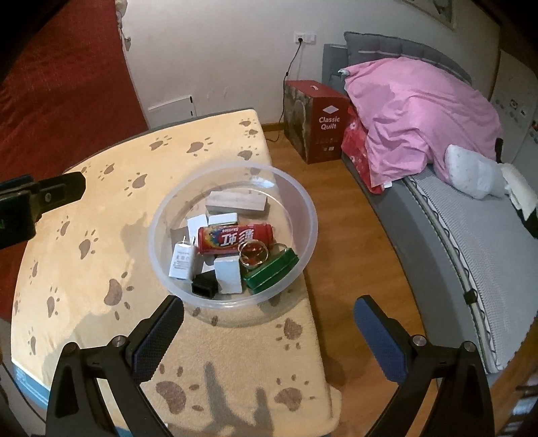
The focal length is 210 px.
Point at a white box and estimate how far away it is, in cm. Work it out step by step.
Pixel: (228, 274)
Opposite edges: (215, 276), (240, 274)
Span in pixels = √((240 − 215)² + (276 − 274)²) = 25 px
True span ≈ 3.0 cm
Depth = focal length × true span ÷ span in pixels = 210 × 3.0 ÷ 25 = 25.2 cm
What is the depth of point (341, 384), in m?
0.686
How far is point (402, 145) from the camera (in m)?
0.783
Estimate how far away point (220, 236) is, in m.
0.238
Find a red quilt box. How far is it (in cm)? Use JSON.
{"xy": [318, 121], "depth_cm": 116.7}
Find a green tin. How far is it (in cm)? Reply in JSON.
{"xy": [271, 274], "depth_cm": 21.6}
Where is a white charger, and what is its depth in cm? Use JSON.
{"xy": [182, 261], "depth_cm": 22.6}
